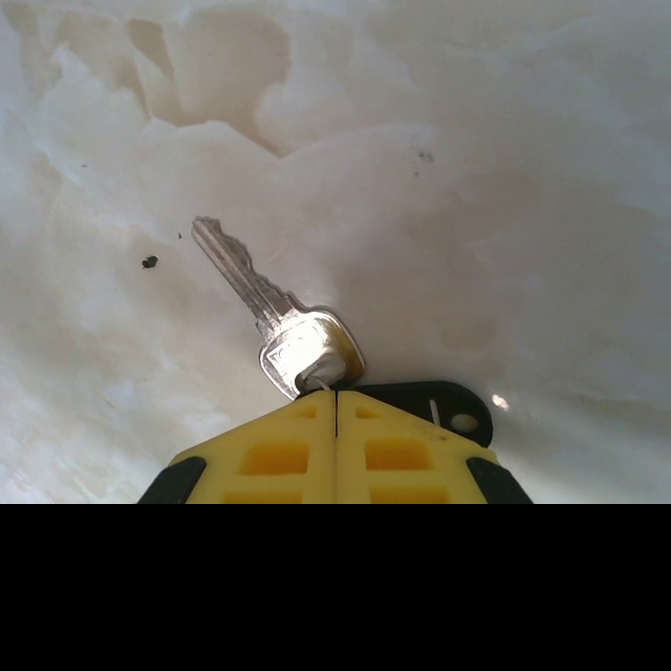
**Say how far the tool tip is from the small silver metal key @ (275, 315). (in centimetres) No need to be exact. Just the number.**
3

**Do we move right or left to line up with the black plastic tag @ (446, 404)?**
right

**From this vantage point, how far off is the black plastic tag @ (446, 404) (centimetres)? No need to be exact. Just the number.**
9

